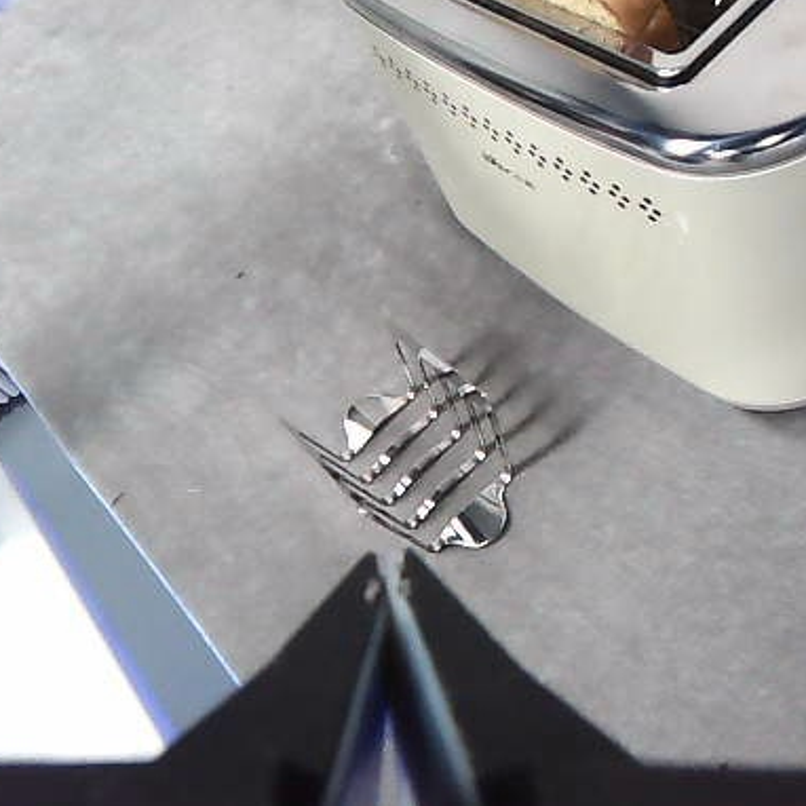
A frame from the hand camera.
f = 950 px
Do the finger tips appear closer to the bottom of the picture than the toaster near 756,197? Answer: yes
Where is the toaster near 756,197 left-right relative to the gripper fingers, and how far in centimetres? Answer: right by 11.1
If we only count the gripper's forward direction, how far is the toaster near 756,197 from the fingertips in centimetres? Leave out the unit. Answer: 19.0
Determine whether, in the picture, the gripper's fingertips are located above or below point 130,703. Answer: above
